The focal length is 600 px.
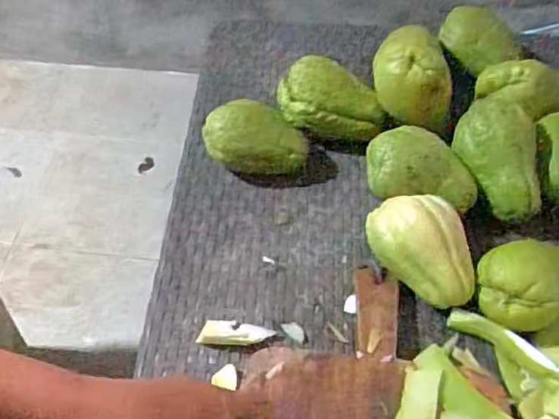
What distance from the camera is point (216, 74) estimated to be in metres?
0.815

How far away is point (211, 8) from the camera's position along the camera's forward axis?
5.566ft

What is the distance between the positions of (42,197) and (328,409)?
1.256 m

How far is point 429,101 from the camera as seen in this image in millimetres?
675

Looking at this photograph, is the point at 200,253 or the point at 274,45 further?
the point at 274,45

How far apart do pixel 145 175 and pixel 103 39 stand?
48.0cm

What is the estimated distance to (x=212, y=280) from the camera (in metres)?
0.615

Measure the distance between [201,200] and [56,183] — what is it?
3.423 feet

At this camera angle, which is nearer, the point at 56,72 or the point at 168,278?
the point at 168,278

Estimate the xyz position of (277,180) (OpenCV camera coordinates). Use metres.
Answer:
(-0.002, -0.034, 0.693)

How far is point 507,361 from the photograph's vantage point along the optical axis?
1.785 feet

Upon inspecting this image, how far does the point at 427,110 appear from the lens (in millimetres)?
685

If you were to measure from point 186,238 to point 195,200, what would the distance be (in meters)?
0.051

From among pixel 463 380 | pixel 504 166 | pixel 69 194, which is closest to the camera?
pixel 463 380

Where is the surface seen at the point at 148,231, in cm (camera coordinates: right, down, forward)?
(-33.1, 5.5, 151.0)

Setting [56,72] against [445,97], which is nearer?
[445,97]

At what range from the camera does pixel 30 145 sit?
5.453 feet

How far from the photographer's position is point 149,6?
1703 mm

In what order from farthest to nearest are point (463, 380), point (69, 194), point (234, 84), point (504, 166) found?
1. point (69, 194)
2. point (234, 84)
3. point (504, 166)
4. point (463, 380)

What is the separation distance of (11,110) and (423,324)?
5.048ft

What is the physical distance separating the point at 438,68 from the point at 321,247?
0.231 metres

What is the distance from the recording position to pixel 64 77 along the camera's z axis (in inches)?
72.44

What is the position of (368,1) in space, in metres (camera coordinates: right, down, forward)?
(0.248, -0.579, 1.659)
